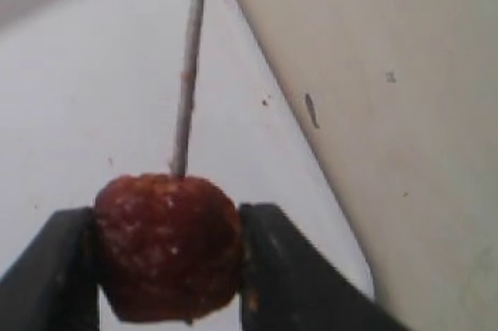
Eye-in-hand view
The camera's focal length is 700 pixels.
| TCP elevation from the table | 165 mm. |
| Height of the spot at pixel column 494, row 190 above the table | 0 mm. |
